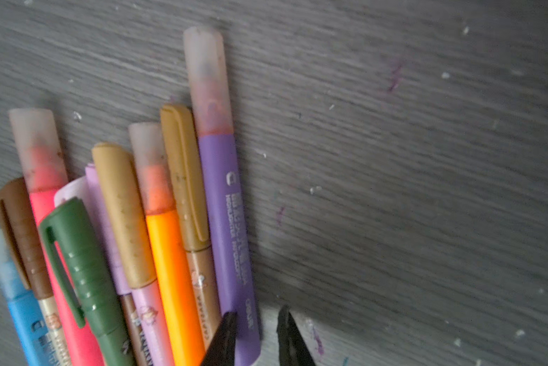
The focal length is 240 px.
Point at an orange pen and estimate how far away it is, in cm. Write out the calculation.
Pixel: (169, 254)
Endpoints: (154, 259), (185, 253)
Span in pixels = sqrt((185 - 154)^2 + (259 - 253)^2) = 32 px
Physical span ≈ 1.3 cm
Distance = focal length * physical span / span in pixels = 240 * 1.3 / 32 = 9.8 cm
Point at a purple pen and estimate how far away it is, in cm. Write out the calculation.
Pixel: (204, 48)
Endpoints: (206, 203), (242, 199)
Span in pixels = sqrt((242 - 206)^2 + (203 - 199)^2) = 36 px
Physical span ≈ 1.4 cm
Distance = focal length * physical span / span in pixels = 240 * 1.4 / 36 = 9.3 cm
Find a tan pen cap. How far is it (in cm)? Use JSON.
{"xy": [113, 160], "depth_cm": 9.8}
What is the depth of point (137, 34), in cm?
10.4
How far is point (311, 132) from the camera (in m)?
0.096
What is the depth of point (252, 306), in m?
0.103
